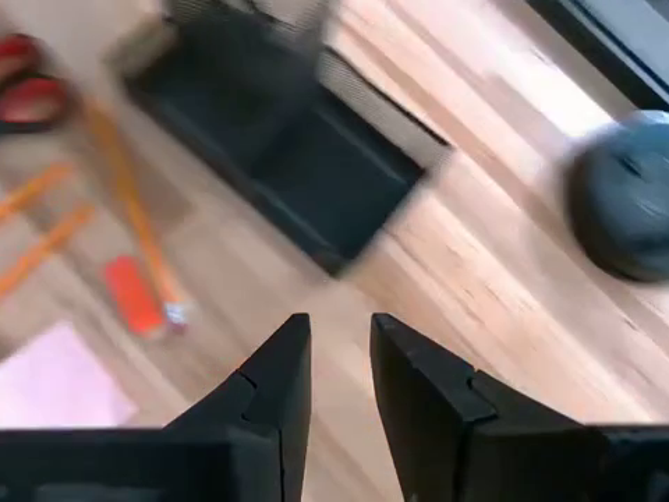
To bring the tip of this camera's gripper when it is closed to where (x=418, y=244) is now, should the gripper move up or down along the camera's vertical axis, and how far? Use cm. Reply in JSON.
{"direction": "up", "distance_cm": 2.3}

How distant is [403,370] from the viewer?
8.1 centimetres

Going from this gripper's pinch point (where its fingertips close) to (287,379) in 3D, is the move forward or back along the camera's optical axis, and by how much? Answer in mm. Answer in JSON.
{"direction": "back", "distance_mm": 39}

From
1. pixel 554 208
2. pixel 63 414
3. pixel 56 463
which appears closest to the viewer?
pixel 56 463

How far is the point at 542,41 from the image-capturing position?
1.244 ft

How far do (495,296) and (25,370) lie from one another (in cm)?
31.3

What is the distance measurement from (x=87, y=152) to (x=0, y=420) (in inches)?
6.98

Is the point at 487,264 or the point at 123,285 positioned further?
the point at 487,264

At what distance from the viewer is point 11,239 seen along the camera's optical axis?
0.920ft

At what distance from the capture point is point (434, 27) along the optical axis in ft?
1.201

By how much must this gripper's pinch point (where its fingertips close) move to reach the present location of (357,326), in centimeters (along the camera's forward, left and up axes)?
(19.9, -1.2, -3.3)

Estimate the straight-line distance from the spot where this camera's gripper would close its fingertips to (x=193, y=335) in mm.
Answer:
206

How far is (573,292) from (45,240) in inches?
14.56

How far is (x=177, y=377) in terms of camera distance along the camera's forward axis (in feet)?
0.925

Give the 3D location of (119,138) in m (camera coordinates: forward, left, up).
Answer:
(0.305, 0.150, 0.078)

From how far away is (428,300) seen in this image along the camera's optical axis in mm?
321

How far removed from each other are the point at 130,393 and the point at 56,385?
44mm

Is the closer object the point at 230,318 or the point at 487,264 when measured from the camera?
the point at 230,318

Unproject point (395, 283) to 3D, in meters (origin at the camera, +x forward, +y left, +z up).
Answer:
(0.319, -0.042, -0.023)

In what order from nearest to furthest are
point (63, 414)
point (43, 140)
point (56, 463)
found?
point (56, 463) → point (63, 414) → point (43, 140)

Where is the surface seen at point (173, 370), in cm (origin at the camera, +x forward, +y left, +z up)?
(28.2, 10.3, -7.6)

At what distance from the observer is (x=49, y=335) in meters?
0.270

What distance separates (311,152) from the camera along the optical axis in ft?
1.066

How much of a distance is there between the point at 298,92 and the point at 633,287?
0.283 meters

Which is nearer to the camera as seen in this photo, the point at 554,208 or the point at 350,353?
the point at 350,353

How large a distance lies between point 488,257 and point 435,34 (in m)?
0.182

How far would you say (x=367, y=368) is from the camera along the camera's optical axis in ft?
0.998
